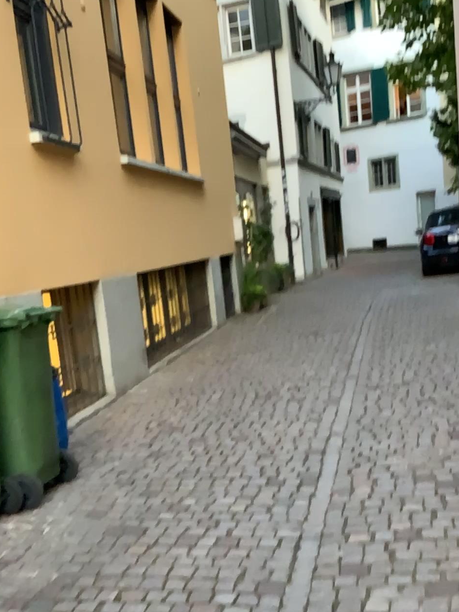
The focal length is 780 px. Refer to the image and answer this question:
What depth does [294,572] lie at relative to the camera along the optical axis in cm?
300

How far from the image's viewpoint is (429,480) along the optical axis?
3833 millimetres

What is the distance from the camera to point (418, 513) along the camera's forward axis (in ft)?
11.2

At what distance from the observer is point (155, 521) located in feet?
12.0

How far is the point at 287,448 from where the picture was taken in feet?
15.4

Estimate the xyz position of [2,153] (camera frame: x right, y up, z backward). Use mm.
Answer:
(-1444, 971, -5042)

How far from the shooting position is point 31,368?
161 inches

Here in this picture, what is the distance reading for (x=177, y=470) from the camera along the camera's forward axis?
4449 millimetres

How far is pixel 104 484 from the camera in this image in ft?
14.0

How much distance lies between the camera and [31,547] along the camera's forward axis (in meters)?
3.44
